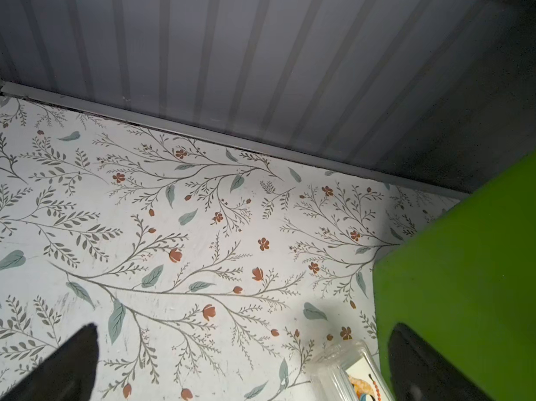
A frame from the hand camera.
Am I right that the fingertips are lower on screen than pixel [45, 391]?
no
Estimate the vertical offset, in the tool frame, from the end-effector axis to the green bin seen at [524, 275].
7.3 cm down
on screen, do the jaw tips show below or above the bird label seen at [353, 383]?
above
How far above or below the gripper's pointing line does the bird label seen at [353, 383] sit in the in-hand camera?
20.2 cm down
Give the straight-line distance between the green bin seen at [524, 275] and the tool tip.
roughly 24.8 cm
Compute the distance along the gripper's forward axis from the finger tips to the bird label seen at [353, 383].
roughly 10.3 cm
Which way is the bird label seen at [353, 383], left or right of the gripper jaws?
right
